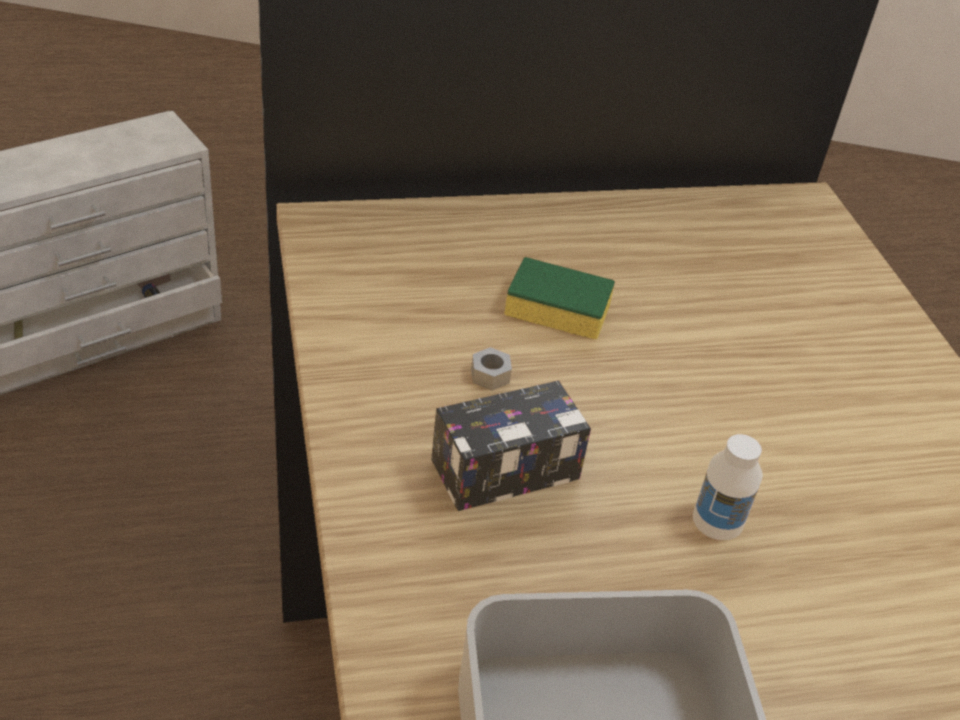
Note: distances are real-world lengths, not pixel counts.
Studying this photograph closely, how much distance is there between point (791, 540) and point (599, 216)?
522 millimetres

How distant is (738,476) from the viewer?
39.04 inches

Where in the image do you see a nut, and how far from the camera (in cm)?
(491, 362), 118.0 cm

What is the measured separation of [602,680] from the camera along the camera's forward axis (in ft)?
3.000

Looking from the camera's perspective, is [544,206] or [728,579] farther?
[544,206]

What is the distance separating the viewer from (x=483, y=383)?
3.802ft

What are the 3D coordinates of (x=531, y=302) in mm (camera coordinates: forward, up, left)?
(1228, 62, -56)

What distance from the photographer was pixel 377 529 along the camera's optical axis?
101.2 cm

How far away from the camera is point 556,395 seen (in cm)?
106.1

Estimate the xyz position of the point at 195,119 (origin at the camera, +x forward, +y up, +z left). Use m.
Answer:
(3.220, 0.683, 0.808)

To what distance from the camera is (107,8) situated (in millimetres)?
3595

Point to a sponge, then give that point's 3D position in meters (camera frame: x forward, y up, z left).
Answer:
[559, 297], at (1.227, 0.068, -0.086)

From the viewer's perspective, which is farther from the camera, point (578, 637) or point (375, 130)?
point (375, 130)

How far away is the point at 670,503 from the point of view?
1.068 m

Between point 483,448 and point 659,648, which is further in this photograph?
point 483,448

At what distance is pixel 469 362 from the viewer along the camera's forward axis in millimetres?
1189

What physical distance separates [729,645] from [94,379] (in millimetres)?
1850

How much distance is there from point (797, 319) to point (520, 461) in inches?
17.59

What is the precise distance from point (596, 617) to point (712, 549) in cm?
18.2
